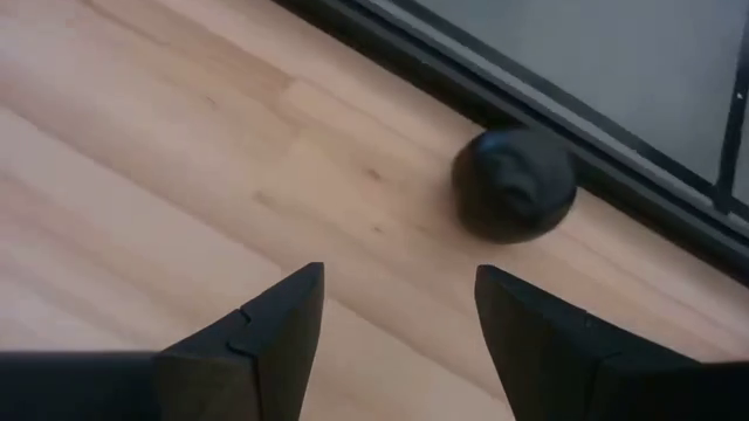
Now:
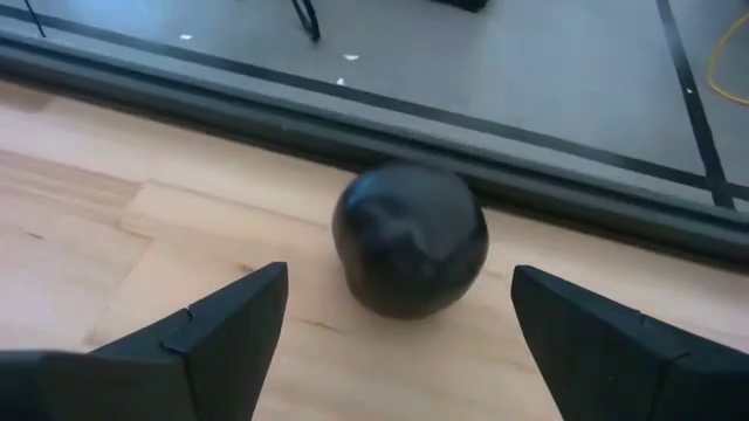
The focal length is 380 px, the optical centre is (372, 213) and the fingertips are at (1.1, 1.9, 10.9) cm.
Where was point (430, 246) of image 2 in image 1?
[537, 200]
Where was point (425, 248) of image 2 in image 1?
[534, 200]
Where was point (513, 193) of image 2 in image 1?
[597, 175]
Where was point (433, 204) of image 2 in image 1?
[547, 170]
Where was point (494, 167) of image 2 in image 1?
[589, 150]
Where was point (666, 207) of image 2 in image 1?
[693, 209]
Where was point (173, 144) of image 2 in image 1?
[318, 46]
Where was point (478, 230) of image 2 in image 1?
[567, 198]
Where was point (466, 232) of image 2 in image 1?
[561, 196]
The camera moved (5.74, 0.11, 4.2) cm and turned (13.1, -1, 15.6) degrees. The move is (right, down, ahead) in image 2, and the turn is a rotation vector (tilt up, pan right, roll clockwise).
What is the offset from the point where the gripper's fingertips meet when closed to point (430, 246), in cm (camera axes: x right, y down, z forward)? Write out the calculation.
Same point in image 1: (537, 200)
Lens distortion: small
Without the rotation = (537, 200) rotated by (-13.1, 1, -15.6) degrees = (548, 241)
Shift in x = 548 − 430 = 118 px
Pixels from centre = 548 − 372 = 176 px
Depth = (focal length × move right − pixels from centre × move ahead) ÷ shift = (380 × 5.74 − 176 × 4.2) ÷ 118 = (2181.2 − 739.2) ÷ 118 = 1442 ÷ 118 = 12.2 cm
Right of the camera = (x − centre x) × depth ÷ focal length = (430 − 372) × 12.2 ÷ 380 = 1.9 cm
Down from the camera = (y − centre y) × depth ÷ focal length = (246 − 213) × 12.2 ÷ 380 = 1.1 cm
From the fingertips = (right, down, depth) − fingertips = (1.9, 1.1, 12.2) − (1.1, 1.9, 10.9) = (0.8, -0.8, 1.3) cm
If I closed now, would that point be between the fingertips? maybe
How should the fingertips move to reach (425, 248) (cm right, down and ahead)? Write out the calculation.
Same point in image 1: (534, 200)
Lens distortion: small
Without the rotation = (534, 200) rotated by (-13.1, 1, -15.6) degrees = (545, 242)
Shift in x = 545 − 425 = 120 px
Pixels from centre = 545 − 372 = 173 px
Depth = (focal length × move right − pixels from centre × move ahead) ÷ shift = (380 × 5.74 − 173 × 4.2) ÷ 120 = (2181.2 − 726.6) ÷ 120 = 1454.6 ÷ 120 = 12.1 cm
Right of the camera = (x − centre x) × depth ÷ focal length = (425 − 372) × 12.1 ÷ 380 = 1.7 cm
Down from the camera = (y − centre y) × depth ÷ focal length = (248 − 213) × 12.1 ÷ 380 = 1.1 cm
From the fingertips = (right, down, depth) − fingertips = (1.7, 1.1, 12.1) − (1.1, 1.9, 10.9) = (0.6, -0.8, 1.2) cm
If I closed now, would that point be between the fingertips? maybe
